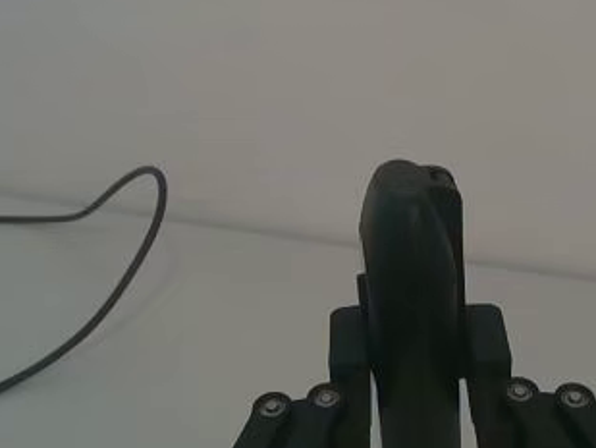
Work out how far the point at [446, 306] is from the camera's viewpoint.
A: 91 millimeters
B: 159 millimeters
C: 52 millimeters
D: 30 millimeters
B: 159 millimeters
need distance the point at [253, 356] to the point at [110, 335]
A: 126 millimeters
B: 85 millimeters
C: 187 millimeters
B: 85 millimeters
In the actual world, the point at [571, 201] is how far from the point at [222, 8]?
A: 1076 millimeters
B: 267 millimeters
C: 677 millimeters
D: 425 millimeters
B: 267 millimeters
